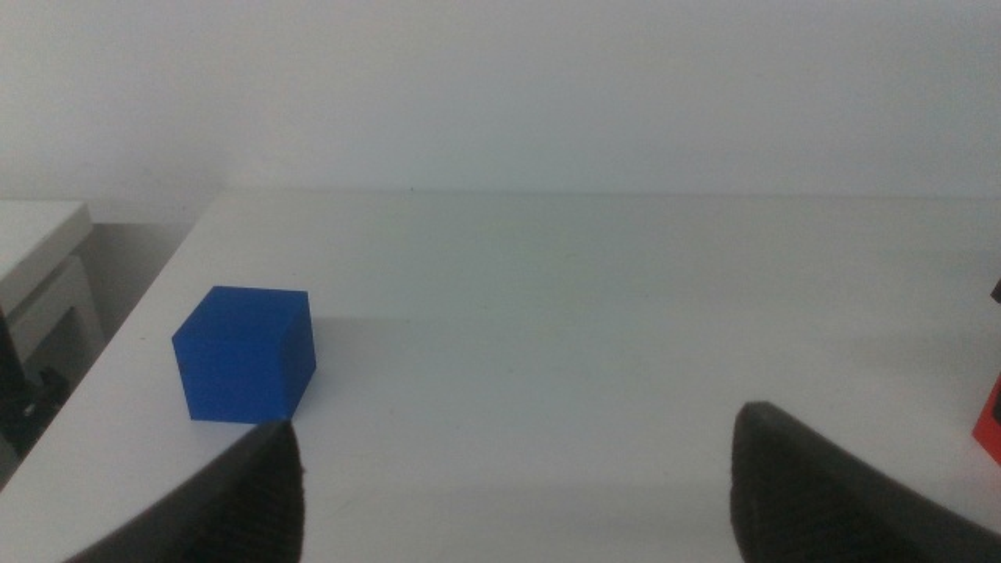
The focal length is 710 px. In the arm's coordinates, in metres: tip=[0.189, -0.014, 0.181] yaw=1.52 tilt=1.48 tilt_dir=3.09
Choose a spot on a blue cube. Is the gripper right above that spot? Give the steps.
Blue cube: pixel (247, 355)
Where the gripper would land: below the image
Offset right in the image ~ -0.121 m
Offset up in the image ~ 0.200 m
Image right, in the arm's axes = (cos(yaw), sin(yaw)) = (cos(1.52), sin(1.52)) = (0.051, 0.999)
Image up, in the arm's axes = (-sin(yaw), cos(yaw)) = (-0.999, 0.051)
Move = offset right * image right + offset up * image up = -0.121 * (0.051, 0.999) + 0.200 * (-0.999, 0.051) = (-0.206, -0.111) m
New position = tip + move = (0.189, -0.014) + (-0.206, -0.111) = (-0.017, -0.125) m
Length of the move = sqrt((-0.206)**2 + (-0.111)**2) = 0.234 m
Lined up (within 0.02 m)? 0.234 >= 0.02, so no
